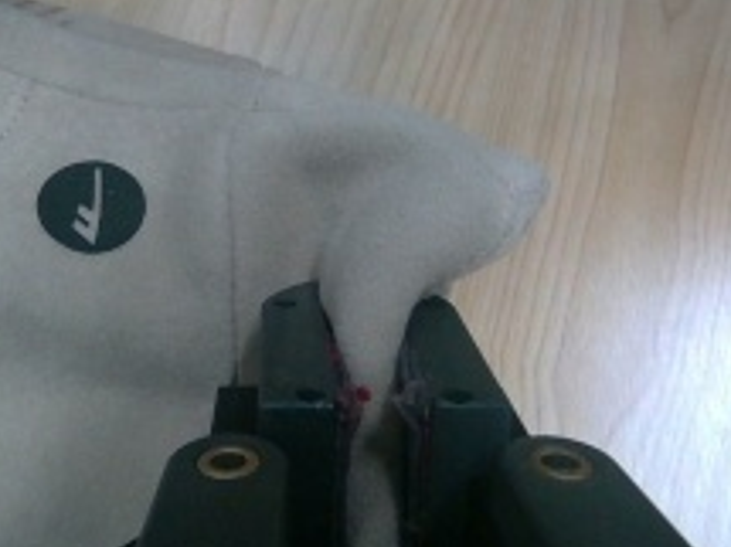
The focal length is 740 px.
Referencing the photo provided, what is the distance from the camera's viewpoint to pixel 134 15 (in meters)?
0.23

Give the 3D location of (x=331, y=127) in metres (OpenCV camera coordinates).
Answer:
(-0.006, -0.024, 0.125)

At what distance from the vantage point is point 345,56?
0.22 m

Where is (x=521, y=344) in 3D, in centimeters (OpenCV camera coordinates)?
(3.8, 1.8, 18.7)

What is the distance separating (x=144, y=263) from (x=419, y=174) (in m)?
0.05

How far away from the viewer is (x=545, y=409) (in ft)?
0.59

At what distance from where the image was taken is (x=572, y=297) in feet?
0.62

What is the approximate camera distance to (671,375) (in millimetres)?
182

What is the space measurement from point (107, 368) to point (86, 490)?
20 millimetres

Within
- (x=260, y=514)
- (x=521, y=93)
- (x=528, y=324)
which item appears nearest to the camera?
(x=260, y=514)

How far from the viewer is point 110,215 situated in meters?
0.12

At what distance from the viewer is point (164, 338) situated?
4.63 inches

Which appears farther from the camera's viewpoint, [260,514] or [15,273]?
[15,273]

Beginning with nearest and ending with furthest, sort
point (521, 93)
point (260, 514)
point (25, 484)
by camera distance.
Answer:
1. point (260, 514)
2. point (25, 484)
3. point (521, 93)

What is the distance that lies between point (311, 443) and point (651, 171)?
0.15m

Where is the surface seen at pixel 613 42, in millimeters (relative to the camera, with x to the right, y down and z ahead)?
(67, -63, 215)

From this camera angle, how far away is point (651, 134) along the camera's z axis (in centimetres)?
20.4

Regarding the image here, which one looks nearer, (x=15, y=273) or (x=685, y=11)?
(x=15, y=273)

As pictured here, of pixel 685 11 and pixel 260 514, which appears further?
pixel 685 11

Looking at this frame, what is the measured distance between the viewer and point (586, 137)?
205 millimetres

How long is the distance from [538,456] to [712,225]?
14.2 cm

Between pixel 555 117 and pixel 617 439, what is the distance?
8.7 centimetres

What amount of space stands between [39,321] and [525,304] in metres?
0.12
